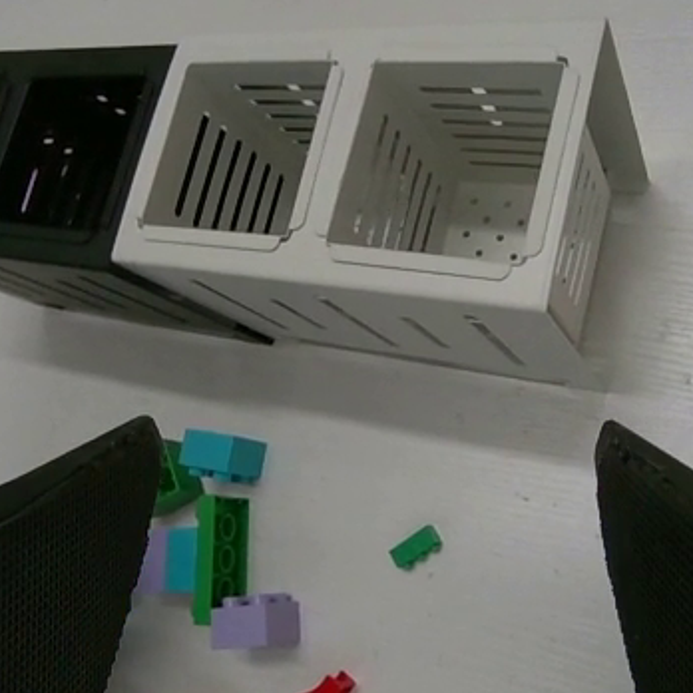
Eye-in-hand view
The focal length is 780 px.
Input: Please say which way the green brick at (224, 516) must be moved horizontally for it to be centred in this photo.
Output: right
Input: Hey, is the purple brick at (251, 622) more than 10 centimetres away from the gripper's fingertips if you measure in a straight line? (Y/N)
Output: Y
Input: In the image, does the green brick at (224, 516) appear up or down from the purple brick at (251, 622)?
Output: up
